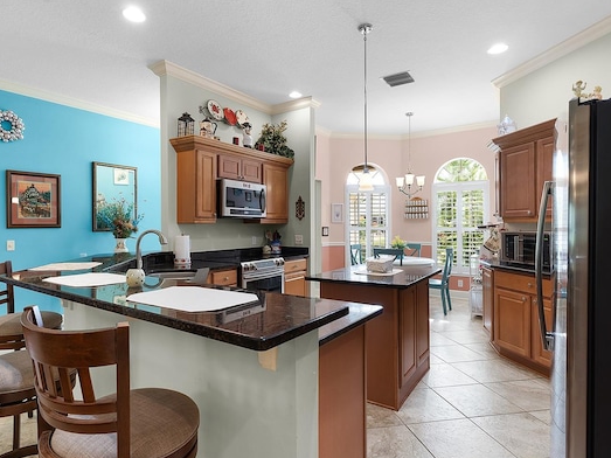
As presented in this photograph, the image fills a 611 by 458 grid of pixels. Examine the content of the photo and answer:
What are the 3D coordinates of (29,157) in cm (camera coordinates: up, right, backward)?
(85, -325, -411)

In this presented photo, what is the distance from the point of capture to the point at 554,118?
12.3 ft

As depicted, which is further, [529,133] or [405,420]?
[529,133]

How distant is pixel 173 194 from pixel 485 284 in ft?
12.1

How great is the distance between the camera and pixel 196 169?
383 cm

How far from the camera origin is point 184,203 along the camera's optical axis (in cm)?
390

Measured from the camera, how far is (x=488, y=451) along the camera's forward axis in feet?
7.24

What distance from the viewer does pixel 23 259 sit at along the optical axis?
161 inches

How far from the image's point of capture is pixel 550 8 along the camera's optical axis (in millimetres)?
3073

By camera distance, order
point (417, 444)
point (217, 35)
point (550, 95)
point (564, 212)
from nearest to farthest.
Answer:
point (564, 212) < point (417, 444) < point (217, 35) < point (550, 95)

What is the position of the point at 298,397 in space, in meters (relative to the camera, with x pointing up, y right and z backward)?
(-0.56, -0.03, -1.19)

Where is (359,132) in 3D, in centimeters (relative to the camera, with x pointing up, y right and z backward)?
(182, 100, -698)

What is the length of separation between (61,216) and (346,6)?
404 cm

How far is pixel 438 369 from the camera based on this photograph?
3.46 metres

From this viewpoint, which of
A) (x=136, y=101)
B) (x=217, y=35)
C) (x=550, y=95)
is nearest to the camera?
(x=217, y=35)

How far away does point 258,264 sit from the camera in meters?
4.13

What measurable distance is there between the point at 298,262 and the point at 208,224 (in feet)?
4.26

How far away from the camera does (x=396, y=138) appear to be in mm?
7260

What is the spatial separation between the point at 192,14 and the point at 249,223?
8.84ft

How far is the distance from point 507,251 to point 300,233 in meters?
2.52

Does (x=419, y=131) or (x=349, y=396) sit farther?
(x=419, y=131)

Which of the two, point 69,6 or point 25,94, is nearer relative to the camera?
point 69,6

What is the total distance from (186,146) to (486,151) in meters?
5.15
